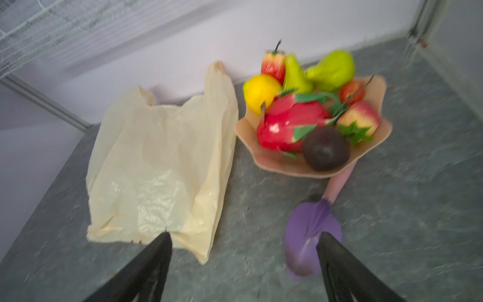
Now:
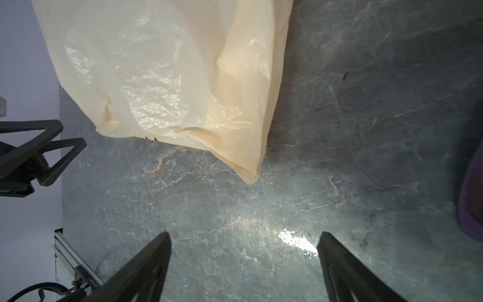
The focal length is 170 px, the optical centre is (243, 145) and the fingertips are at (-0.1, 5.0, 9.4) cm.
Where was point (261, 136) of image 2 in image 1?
[211, 235]
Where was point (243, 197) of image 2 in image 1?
[197, 280]
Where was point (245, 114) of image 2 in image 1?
[204, 223]
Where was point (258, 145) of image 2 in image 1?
[209, 240]
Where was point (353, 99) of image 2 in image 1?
[250, 218]
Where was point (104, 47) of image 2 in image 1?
[138, 185]
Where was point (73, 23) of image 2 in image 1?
[125, 173]
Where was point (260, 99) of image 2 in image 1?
[212, 217]
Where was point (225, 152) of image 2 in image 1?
[192, 245]
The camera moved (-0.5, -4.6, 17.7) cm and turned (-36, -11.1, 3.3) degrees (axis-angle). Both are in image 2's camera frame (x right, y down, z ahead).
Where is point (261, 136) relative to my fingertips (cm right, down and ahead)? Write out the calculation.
In image 1: (211, 235)
Lens distortion: small, but non-square pixels can throw off triangulation
Depth by eye ≈ 13.2 cm
Right of the camera = (x − centre x) × depth ÷ focal length = (261 − 243) × 13.2 ÷ 170 = 1.4 cm
Down from the camera = (y − centre y) × depth ÷ focal length = (136 − 145) × 13.2 ÷ 170 = -0.7 cm
From the fingertips = (right, down, depth) − fingertips = (1.4, -0.7, 13.2) − (-0.1, 5.0, 9.4) = (1.5, -5.7, 3.8) cm
Would the fingertips close on that exact spot? no
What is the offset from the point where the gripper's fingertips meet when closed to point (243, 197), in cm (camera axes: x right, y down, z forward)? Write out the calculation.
In image 1: (197, 280)
Lens distortion: small, but non-square pixels can throw off triangulation
Depth by eye ≈ 17.5 cm
Right of the camera ≈ 0.0 cm
Down from the camera ≈ 5.0 cm
From the fingertips = (right, down, depth) − fingertips = (0.0, 5.0, 17.5) − (-0.1, 5.0, 9.4) = (0.1, 0.0, 8.1) cm
Would the fingertips close on that exact spot? no
